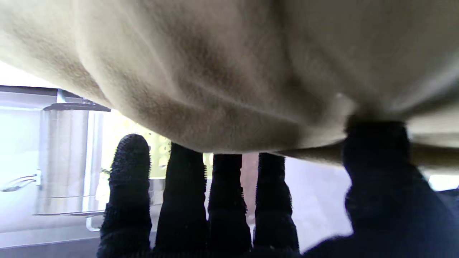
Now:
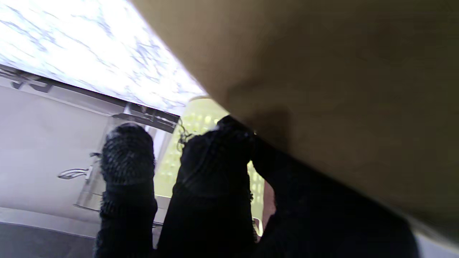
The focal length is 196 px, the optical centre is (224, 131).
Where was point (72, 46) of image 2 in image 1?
out of view
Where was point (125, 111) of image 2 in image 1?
[58, 100]
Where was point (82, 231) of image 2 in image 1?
[53, 238]
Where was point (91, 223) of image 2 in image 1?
[59, 227]
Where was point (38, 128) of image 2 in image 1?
out of view
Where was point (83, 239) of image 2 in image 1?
[56, 246]
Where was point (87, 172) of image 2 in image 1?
[36, 177]
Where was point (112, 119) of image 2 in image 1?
[44, 112]
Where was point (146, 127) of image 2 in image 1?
[90, 112]
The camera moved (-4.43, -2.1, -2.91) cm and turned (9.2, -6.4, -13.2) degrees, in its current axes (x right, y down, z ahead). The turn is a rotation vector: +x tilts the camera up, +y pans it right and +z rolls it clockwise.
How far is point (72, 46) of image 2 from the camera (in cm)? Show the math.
Same point in image 1: out of view, so can't triangulate
Depth by eye ≈ 27.1 cm
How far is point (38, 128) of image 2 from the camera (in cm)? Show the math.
Same point in image 1: out of view, so can't triangulate
Depth by eye ≈ 44.6 cm
